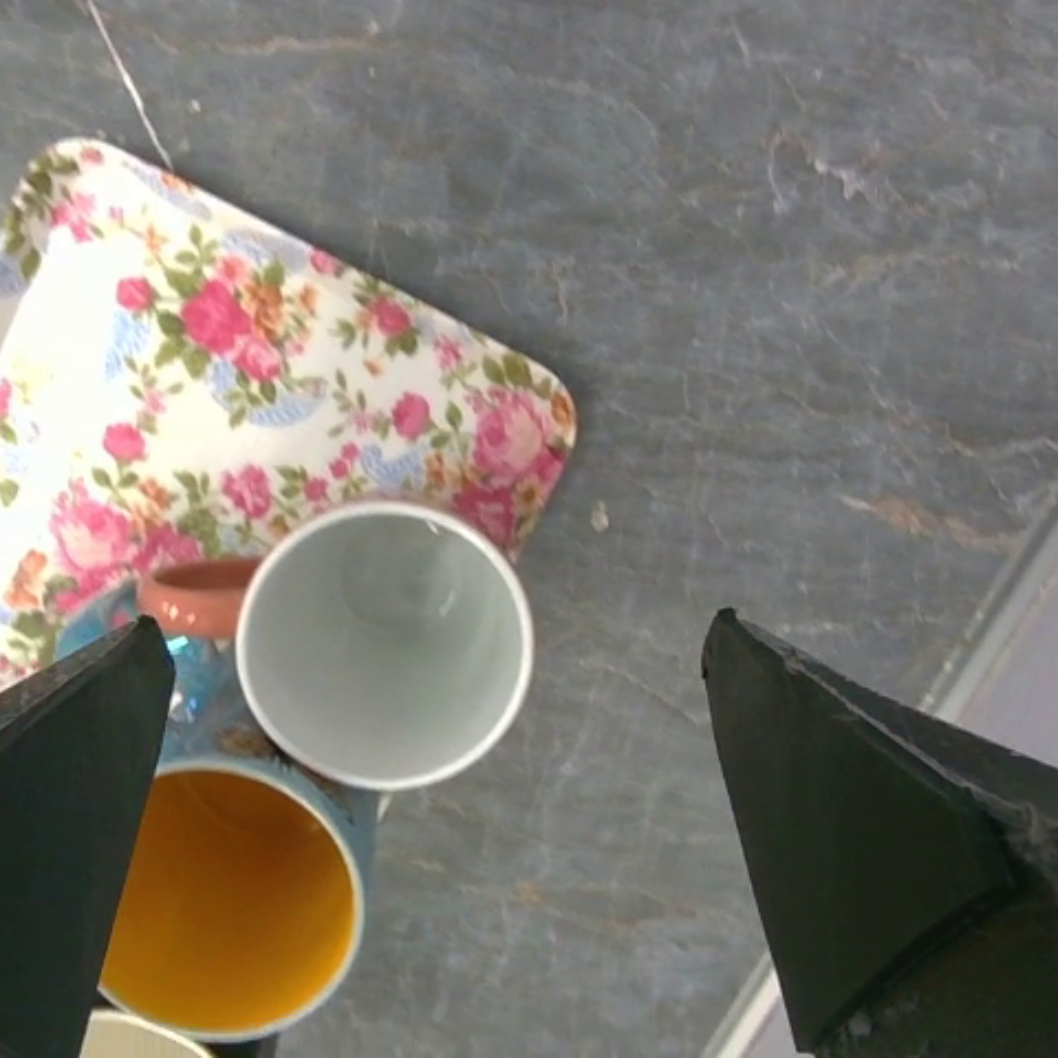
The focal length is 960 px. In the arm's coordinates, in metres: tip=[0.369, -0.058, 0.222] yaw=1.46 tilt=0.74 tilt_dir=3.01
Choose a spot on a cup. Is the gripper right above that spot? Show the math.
Cup: pixel (389, 622)
Spot straight below the gripper: (430, 497)
Offset right in the picture ≈ -0.015 m
Offset up in the picture ≈ -0.046 m
Picture right, in the arm's axes = (cos(yaw), sin(yaw)) = (cos(1.46), sin(1.46)) = (0.111, 0.994)
Picture up, in the arm's axes = (-sin(yaw), cos(yaw)) = (-0.994, 0.111)
Move = offset right * picture right + offset up * picture up = -0.015 * (0.111, 0.994) + (-0.046) * (-0.994, 0.111) = (0.044, -0.020) m
New position = tip + move = (0.369, -0.058) + (0.044, -0.020) = (0.413, -0.078) m
Distance to move = sqrt(0.044^2 + (-0.020)^2) = 0.048 m
Lined up (within 0.02 m)? 0.048 >= 0.02, so no
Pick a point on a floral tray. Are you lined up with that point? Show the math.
Floral tray: pixel (199, 386)
Spot straight below the gripper: (430, 497)
Offset right in the picture ≈ -0.085 m
Offset up in the picture ≈ 0.041 m
Picture right, in the arm's axes = (cos(yaw), sin(yaw)) = (cos(1.46), sin(1.46)) = (0.111, 0.994)
Picture up, in the arm's axes = (-sin(yaw), cos(yaw)) = (-0.994, 0.111)
Move = offset right * picture right + offset up * picture up = -0.085 * (0.111, 0.994) + 0.041 * (-0.994, 0.111) = (-0.050, -0.080) m
New position = tip + move = (0.369, -0.058) + (-0.050, -0.080) = (0.319, -0.138) m
Distance to move = sqrt((-0.050)^2 + (-0.080)^2) = 0.094 m
Lined up (within 0.02 m)? 0.094 >= 0.02, so no
